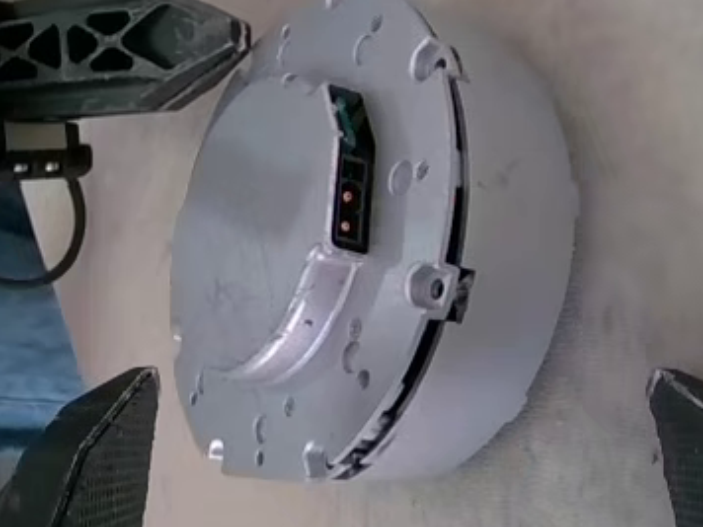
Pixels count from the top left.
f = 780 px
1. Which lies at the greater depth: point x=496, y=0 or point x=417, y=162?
point x=496, y=0
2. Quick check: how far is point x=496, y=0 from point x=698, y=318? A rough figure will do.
about 73 mm
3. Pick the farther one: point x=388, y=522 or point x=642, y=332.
point x=388, y=522
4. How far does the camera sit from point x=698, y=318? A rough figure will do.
about 109 mm
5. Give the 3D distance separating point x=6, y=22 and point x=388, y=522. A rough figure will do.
about 135 mm
